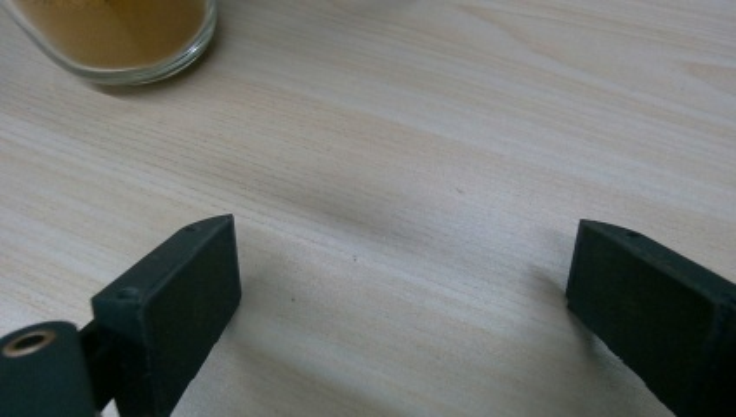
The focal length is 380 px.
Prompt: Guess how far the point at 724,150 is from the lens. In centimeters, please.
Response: The camera is 15.8 cm from the point at 724,150.

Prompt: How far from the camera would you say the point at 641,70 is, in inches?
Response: I'd say 7.1 in.

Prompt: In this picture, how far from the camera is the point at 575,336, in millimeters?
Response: Roughly 121 mm from the viewpoint.

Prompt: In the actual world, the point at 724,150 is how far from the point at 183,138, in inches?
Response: Estimated: 9.0 in.

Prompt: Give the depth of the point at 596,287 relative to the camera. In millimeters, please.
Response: The camera is 88 mm from the point at 596,287.

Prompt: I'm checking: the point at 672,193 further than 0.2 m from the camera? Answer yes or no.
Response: no

